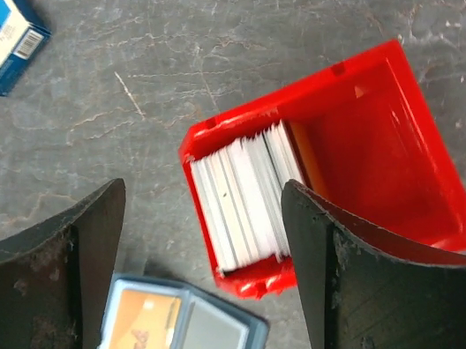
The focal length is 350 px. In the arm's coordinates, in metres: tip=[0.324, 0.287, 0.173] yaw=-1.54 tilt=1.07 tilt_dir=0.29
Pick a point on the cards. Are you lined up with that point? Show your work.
Cards: at (248, 198)
Going straight down, the gripper lands at: (266, 188)
Offset right in the picture ~ -0.013 m
Offset up in the picture ~ -0.007 m
Picture right, in the arm's axes = (cos(yaw), sin(yaw)) = (cos(-1.54), sin(-1.54)) = (0.031, -1.000)
Picture up, in the arm's axes = (-sin(yaw), cos(yaw)) = (1.000, 0.031)
Move = offset right * picture right + offset up * picture up = -0.013 * (0.031, -1.000) + (-0.007) * (1.000, 0.031) = (-0.007, 0.013) m
Goal = tip + move = (0.324, 0.287) + (-0.007, 0.013) = (0.317, 0.300) m
Distance to move = sqrt((-0.007)**2 + 0.013**2) = 0.015 m
Lined up (within 0.02 m)? 0.015 < 0.02, so yes
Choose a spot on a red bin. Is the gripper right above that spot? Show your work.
Red bin: at (385, 172)
Going straight down, the gripper lands at: (266, 188)
Offset right in the picture ~ 0.078 m
Offset up in the picture ~ 0.011 m
Picture right, in the arm's axes = (cos(yaw), sin(yaw)) = (cos(-1.54), sin(-1.54)) = (0.031, -1.000)
Picture up, in the arm's axes = (-sin(yaw), cos(yaw)) = (1.000, 0.031)
Move = offset right * picture right + offset up * picture up = 0.078 * (0.031, -1.000) + 0.011 * (1.000, 0.031) = (0.013, -0.078) m
Goal = tip + move = (0.324, 0.287) + (0.013, -0.078) = (0.337, 0.209) m
Distance to move = sqrt(0.013**2 + (-0.078)**2) = 0.079 m
Lined up (within 0.02 m)? 0.079 >= 0.02, so no
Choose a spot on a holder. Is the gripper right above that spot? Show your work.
Holder: at (177, 325)
Going straight down, the gripper lands at: (266, 188)
Offset right in the picture ~ -0.099 m
Offset up in the picture ~ -0.122 m
Picture right, in the arm's axes = (cos(yaw), sin(yaw)) = (cos(-1.54), sin(-1.54)) = (0.031, -1.000)
Picture up, in the arm's axes = (-sin(yaw), cos(yaw)) = (1.000, 0.031)
Move = offset right * picture right + offset up * picture up = -0.099 * (0.031, -1.000) + (-0.122) * (1.000, 0.031) = (-0.125, 0.095) m
Goal = tip + move = (0.324, 0.287) + (-0.125, 0.095) = (0.199, 0.382) m
Distance to move = sqrt((-0.125)**2 + 0.095**2) = 0.157 m
Lined up (within 0.02 m)? 0.157 >= 0.02, so no
